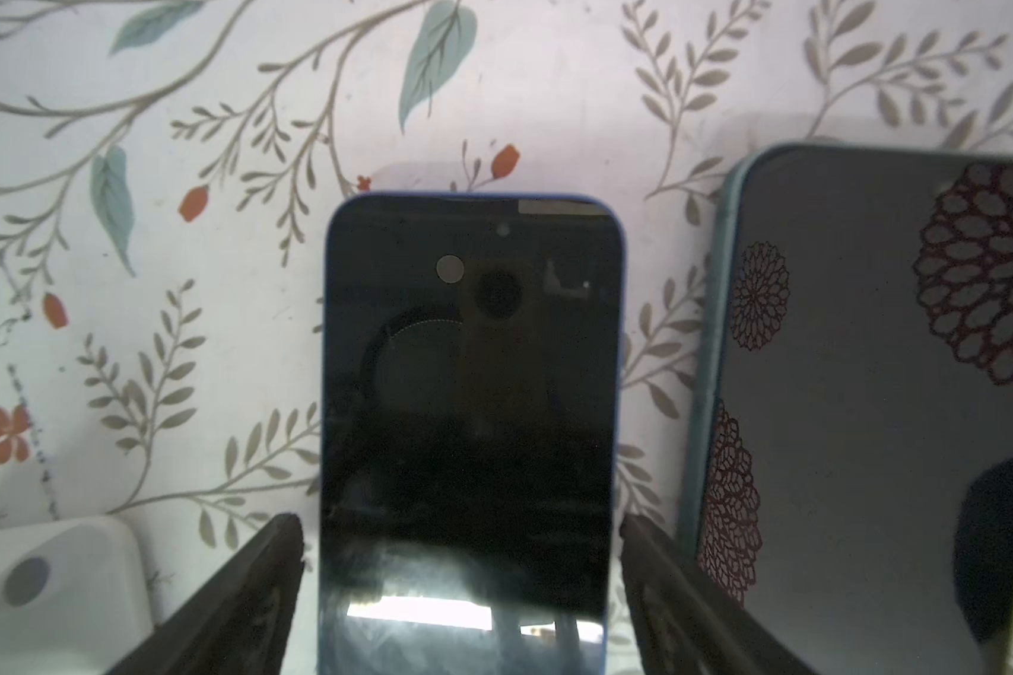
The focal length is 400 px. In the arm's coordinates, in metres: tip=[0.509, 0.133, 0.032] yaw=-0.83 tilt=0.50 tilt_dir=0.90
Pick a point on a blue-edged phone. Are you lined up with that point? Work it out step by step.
Blue-edged phone: pixel (469, 397)
Spot straight below the gripper: (459, 531)
Offset right in the picture ≈ 0.002 m
Offset up in the picture ≈ 0.031 m
Picture right, in the arm's axes = (cos(yaw), sin(yaw)) = (cos(-0.83), sin(-0.83)) = (0.675, -0.738)
Picture up, in the arm's axes = (-sin(yaw), cos(yaw)) = (0.738, 0.675)
Move = offset right × picture right + offset up × picture up = 0.002 × (0.675, -0.738) + 0.031 × (0.738, 0.675) = (0.024, 0.019) m
Target = tip + move = (0.509, 0.133) + (0.024, 0.019) = (0.533, 0.152) m
Distance to move = √(0.024² + 0.019²) = 0.031 m
Lined up (within 0.02 m)? 0.031 ≥ 0.02, so no
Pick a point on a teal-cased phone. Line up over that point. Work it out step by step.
Teal-cased phone: pixel (858, 397)
Spot straight below the gripper: (459, 531)
Offset right in the picture ≈ 0.091 m
Offset up in the picture ≈ 0.031 m
Picture right, in the arm's axes = (cos(yaw), sin(yaw)) = (cos(-0.83), sin(-0.83)) = (0.675, -0.738)
Picture up, in the arm's axes = (-sin(yaw), cos(yaw)) = (0.738, 0.675)
Move = offset right × picture right + offset up × picture up = 0.091 × (0.675, -0.738) + 0.031 × (0.738, 0.675) = (0.084, -0.046) m
Target = tip + move = (0.509, 0.133) + (0.084, -0.046) = (0.593, 0.087) m
Distance to move = √(0.084² + (-0.046)²) = 0.096 m
Lined up to begin with (within 0.02 m)? 0.096 ≥ 0.02, so no
